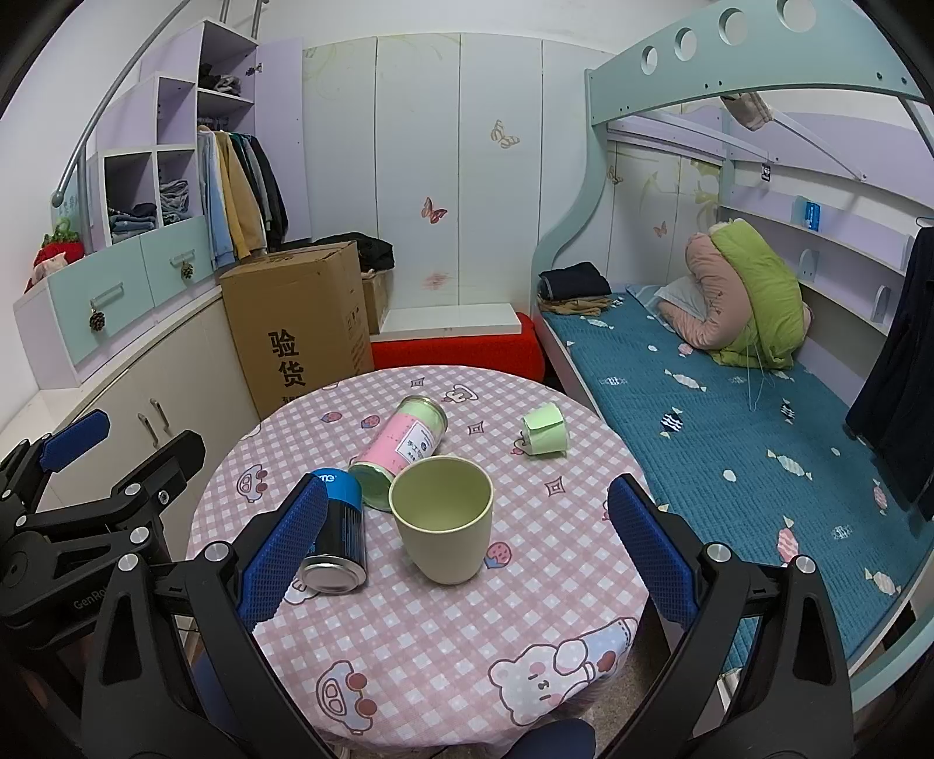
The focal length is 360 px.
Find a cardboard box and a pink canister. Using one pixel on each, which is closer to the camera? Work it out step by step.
Cardboard box: pixel (374, 288), depth ≈ 150.2 cm
Pink canister: pixel (413, 431), depth ≈ 39.6 cm
Depths: 39.6 < 150.2
Answer: pink canister
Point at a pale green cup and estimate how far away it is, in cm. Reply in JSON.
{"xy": [442, 496], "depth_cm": 30.7}
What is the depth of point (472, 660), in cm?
22.6
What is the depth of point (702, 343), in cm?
125.7
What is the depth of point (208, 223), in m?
1.002
